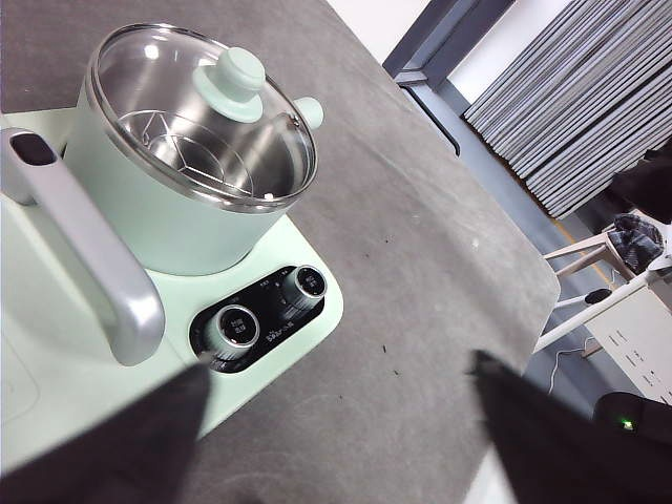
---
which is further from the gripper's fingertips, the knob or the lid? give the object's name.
the lid
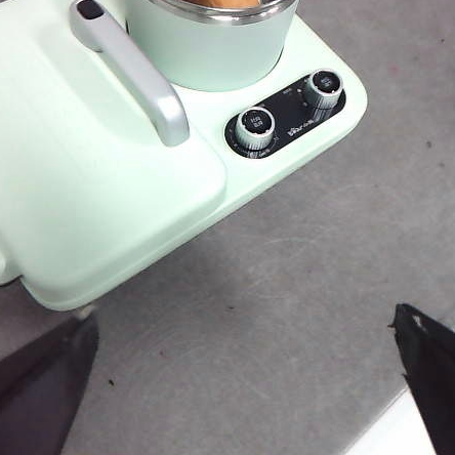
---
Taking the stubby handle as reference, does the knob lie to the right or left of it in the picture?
right
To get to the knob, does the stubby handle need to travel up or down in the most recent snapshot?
down
